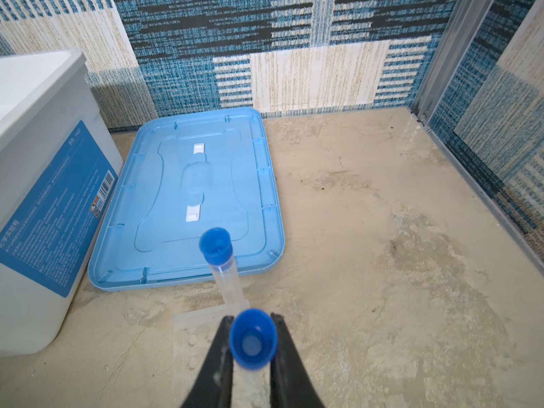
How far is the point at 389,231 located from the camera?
313 mm

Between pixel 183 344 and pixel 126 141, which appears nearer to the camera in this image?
pixel 183 344

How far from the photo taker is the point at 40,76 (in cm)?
28.1

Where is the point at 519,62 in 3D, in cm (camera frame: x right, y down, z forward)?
(33.7, -18.3, 34.5)

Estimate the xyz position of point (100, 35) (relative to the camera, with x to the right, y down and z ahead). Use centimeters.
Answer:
(-30.0, -27.6, 37.2)

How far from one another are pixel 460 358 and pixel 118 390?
0.322 m

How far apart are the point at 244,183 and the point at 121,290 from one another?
21.1 centimetres

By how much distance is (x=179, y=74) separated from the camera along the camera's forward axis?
431mm

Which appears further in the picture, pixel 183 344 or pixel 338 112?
pixel 338 112

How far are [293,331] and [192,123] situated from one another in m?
0.396

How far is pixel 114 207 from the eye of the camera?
32.5 cm

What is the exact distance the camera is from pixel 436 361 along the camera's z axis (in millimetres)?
229

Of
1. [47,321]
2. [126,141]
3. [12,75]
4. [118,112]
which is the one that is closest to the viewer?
[47,321]

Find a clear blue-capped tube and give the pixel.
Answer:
[252, 339]

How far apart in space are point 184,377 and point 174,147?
0.338 meters

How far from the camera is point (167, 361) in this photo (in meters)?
0.223

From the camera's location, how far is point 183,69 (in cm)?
42.4

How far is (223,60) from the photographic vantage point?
42.2 centimetres
